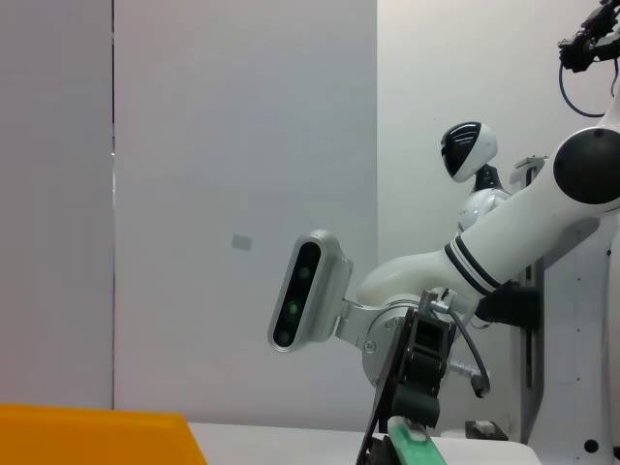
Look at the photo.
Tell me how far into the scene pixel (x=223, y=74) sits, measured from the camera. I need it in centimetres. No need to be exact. About 89 centimetres.
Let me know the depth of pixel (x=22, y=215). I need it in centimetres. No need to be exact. The depth is 87 centimetres.
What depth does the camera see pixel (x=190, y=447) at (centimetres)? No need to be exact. 50 centimetres, roughly.
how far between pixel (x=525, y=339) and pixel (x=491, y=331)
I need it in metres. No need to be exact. 0.34 metres or so.
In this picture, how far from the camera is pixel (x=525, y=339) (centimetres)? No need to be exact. Roughly 200 centimetres.
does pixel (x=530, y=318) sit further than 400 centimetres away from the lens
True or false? False
